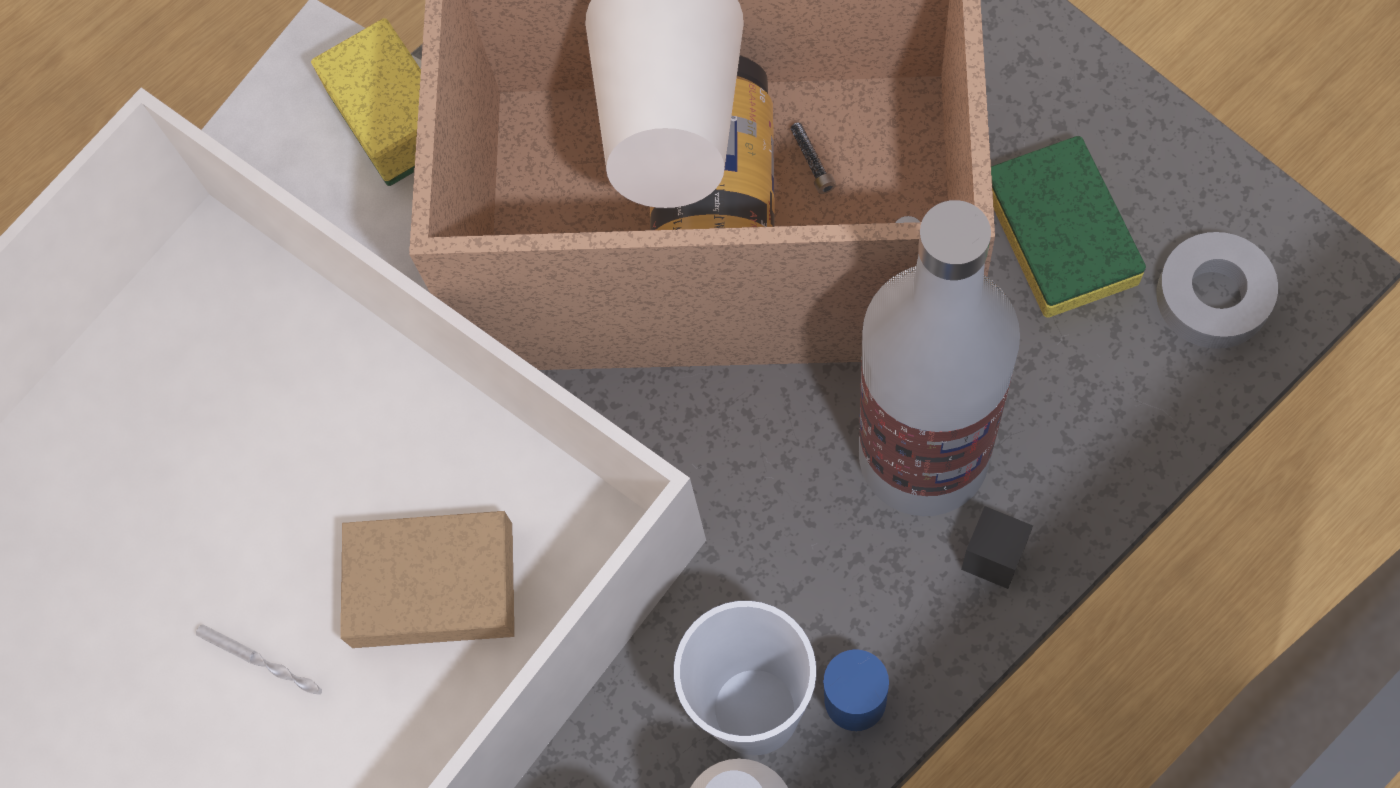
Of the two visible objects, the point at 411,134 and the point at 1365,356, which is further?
the point at 1365,356

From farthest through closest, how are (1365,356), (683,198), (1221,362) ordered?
1. (1365,356)
2. (1221,362)
3. (683,198)

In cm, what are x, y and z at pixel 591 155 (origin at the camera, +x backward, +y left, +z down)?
(-111.5, 6.8, -15.0)

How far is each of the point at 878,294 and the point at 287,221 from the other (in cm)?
36.6

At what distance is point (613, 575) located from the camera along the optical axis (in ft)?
2.95

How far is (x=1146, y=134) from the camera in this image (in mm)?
1095

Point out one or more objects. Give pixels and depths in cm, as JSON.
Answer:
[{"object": "bolt", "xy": [813, 160], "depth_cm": 109.2}]

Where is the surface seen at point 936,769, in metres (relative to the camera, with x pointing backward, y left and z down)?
(-1.844, -0.246, 0.391)

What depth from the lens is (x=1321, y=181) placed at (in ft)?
6.70

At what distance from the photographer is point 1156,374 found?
3.414 ft

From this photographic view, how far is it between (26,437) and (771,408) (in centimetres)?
45.3

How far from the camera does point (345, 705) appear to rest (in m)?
1.00

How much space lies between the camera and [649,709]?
0.99m

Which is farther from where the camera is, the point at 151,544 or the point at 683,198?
the point at 151,544

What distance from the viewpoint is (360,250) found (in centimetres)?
97.3

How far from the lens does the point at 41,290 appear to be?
1039mm

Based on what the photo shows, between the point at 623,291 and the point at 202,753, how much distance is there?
356mm

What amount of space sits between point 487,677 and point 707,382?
0.22 meters
